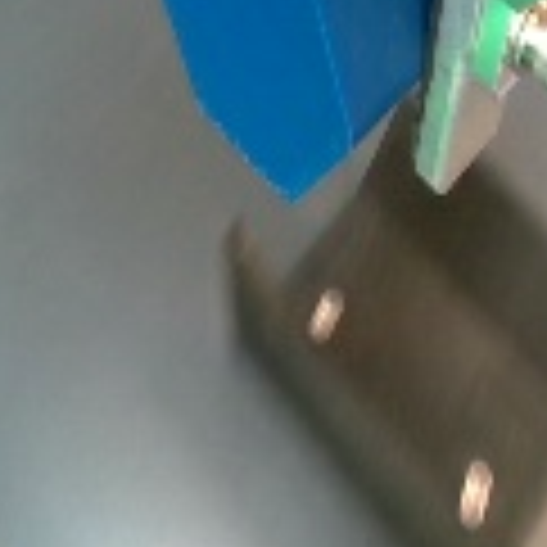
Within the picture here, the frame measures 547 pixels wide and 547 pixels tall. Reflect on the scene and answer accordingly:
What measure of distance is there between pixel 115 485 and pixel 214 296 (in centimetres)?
6.8

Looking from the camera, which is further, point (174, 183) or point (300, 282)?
point (174, 183)

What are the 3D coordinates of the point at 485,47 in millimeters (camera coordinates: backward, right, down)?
(-107, 33, -26)

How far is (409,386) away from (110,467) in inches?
4.62

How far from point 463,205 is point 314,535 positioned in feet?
0.37

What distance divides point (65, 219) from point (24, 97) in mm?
56

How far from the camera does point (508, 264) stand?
281 mm

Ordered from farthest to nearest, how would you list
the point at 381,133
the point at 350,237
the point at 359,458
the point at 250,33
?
1. the point at 381,133
2. the point at 350,237
3. the point at 359,458
4. the point at 250,33

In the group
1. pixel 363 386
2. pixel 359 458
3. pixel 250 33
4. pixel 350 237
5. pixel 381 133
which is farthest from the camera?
pixel 381 133

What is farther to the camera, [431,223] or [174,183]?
[174,183]

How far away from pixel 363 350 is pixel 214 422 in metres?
0.06

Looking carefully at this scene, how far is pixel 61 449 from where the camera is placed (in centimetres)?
28.1

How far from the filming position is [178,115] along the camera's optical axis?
1.091 feet

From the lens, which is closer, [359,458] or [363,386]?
[359,458]

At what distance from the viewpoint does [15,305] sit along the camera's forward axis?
30.0 centimetres

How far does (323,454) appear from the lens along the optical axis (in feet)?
0.90

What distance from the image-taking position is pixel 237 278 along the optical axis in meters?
0.24

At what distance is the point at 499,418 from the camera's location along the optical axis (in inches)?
10.91

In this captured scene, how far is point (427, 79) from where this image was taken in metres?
0.12

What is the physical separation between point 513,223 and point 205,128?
14.2 centimetres

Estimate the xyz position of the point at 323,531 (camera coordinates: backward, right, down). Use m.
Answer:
(-0.271, 0.019, 0.071)

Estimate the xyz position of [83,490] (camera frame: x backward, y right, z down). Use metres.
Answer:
(-0.275, -0.071, 0.061)

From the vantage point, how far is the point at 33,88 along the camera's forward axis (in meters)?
0.34
